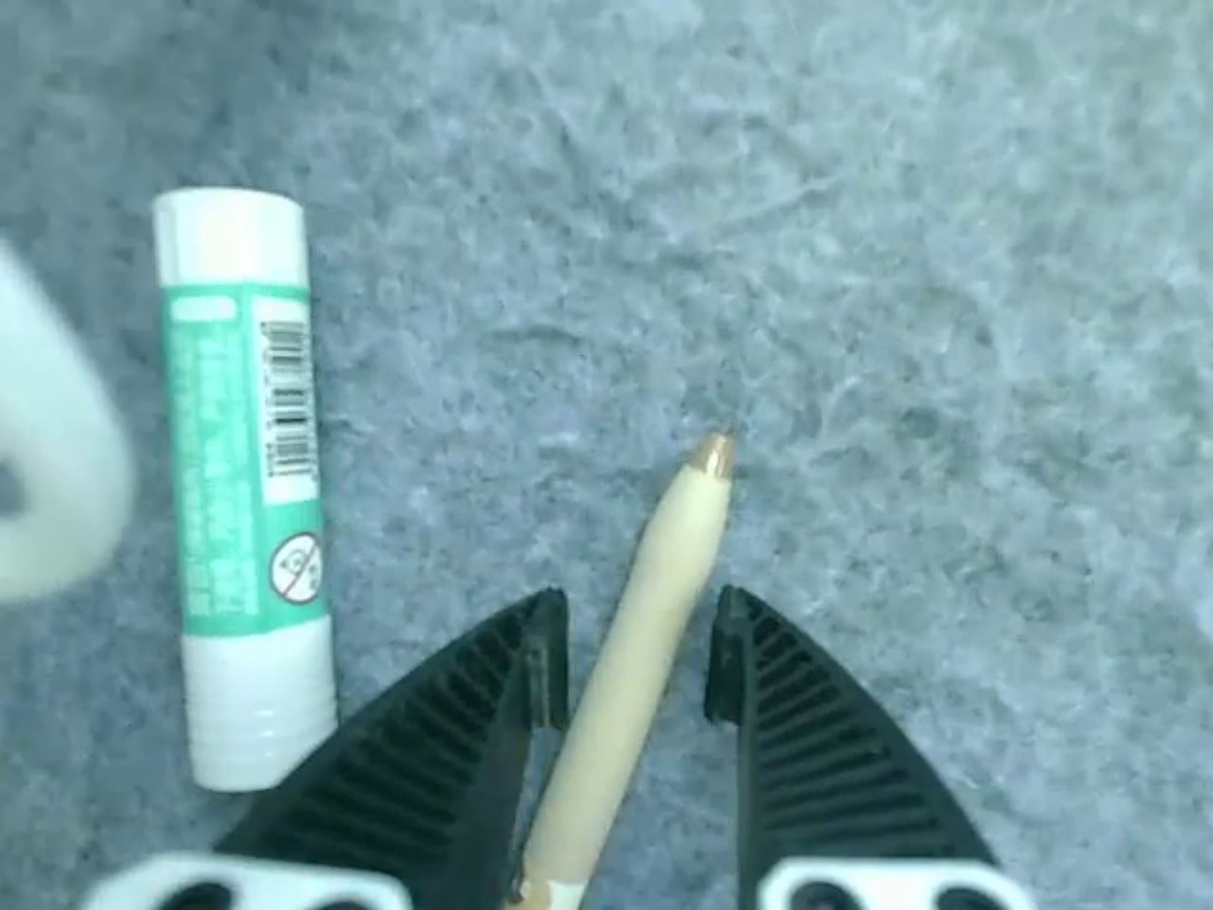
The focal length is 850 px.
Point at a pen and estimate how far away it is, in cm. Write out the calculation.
Pixel: (679, 541)
Edge pixels: (597, 662), (665, 688)
Span in pixels = √((665 - 597)² + (688 - 662)²) = 73 px
Actual span ≈ 1.0 cm
Distance from the camera = focal length · actual span / span in pixels = 850 · 1.0 / 73 = 11.6 cm
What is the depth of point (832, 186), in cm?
12.4
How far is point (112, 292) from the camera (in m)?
0.14
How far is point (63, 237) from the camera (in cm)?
13.5
